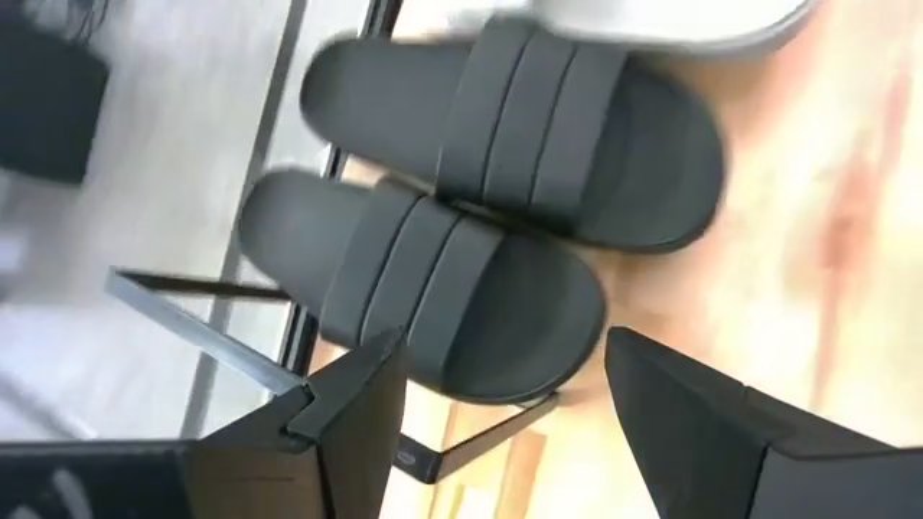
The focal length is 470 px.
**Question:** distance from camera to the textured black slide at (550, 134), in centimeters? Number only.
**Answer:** 24.7

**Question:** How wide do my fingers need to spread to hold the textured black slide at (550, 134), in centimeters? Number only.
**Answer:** 10.5

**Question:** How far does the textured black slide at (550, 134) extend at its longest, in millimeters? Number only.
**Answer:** 277

